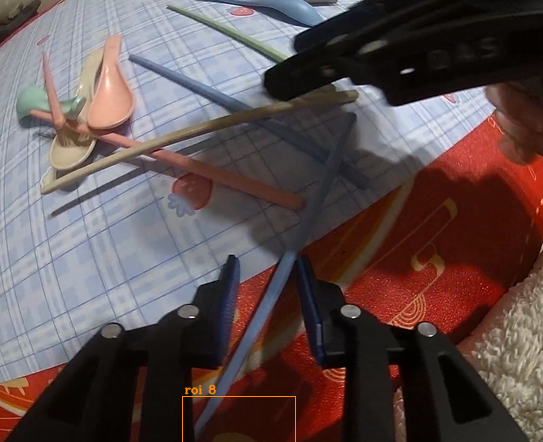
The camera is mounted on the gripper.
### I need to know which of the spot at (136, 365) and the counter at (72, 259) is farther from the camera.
the counter at (72, 259)

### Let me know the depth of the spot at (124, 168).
5.6in

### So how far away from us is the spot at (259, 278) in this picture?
5.2in

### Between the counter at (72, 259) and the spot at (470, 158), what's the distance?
12.3in

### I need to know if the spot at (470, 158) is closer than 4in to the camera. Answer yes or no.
no

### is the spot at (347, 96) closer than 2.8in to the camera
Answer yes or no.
no

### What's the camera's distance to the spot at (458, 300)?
5.3in

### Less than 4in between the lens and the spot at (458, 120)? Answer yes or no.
no

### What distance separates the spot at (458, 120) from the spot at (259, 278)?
9.0in

